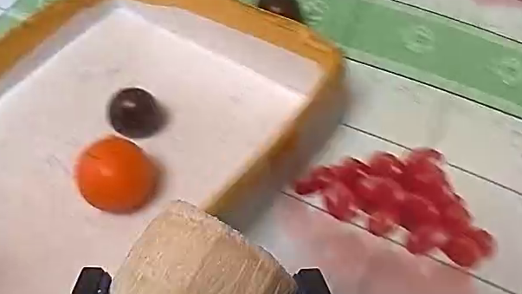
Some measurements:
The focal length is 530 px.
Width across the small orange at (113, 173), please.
~36 mm
